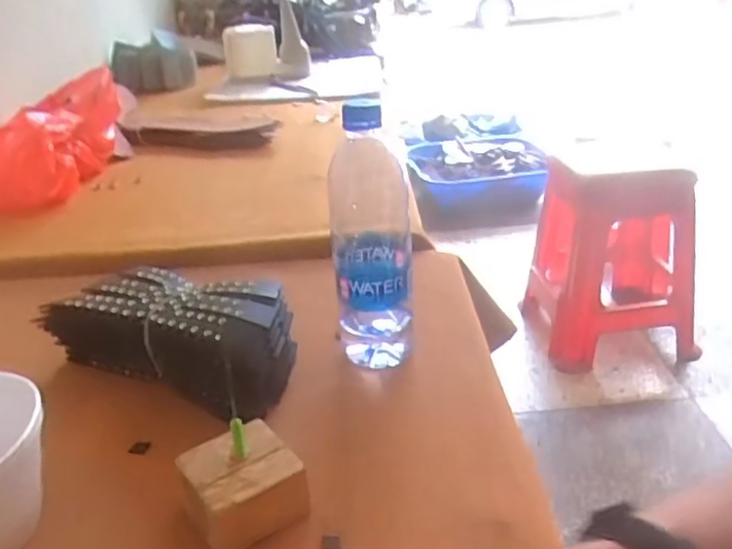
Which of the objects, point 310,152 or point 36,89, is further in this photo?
point 36,89

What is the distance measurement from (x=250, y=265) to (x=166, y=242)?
0.116m

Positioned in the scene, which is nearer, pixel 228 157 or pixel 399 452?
pixel 399 452

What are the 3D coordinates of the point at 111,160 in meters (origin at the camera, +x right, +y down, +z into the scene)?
(-0.426, -0.191, 1.146)

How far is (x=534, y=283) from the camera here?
207.3 cm

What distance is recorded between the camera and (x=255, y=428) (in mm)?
452

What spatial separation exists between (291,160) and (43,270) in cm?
43.4

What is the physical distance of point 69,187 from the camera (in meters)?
0.968

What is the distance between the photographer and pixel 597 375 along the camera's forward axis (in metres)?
1.779

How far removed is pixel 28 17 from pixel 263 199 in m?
0.617

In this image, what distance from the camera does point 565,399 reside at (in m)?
1.707

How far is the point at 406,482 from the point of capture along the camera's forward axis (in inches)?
18.18

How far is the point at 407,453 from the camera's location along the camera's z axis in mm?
484

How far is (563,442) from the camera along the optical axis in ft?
5.127

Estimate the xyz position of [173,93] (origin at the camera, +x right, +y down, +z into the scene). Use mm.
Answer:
(-485, -457, 1716)

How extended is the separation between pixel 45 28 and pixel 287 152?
535mm

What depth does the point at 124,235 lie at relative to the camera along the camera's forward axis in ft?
2.817

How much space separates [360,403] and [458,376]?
0.094 metres

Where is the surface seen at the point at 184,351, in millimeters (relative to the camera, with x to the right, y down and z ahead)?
(-140, 59, 524)

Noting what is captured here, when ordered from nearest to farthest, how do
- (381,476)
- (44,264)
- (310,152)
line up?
1. (381,476)
2. (44,264)
3. (310,152)

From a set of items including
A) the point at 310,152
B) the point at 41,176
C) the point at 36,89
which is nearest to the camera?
the point at 41,176

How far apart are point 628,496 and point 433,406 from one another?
1.150 meters

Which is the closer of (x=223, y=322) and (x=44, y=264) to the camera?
(x=223, y=322)
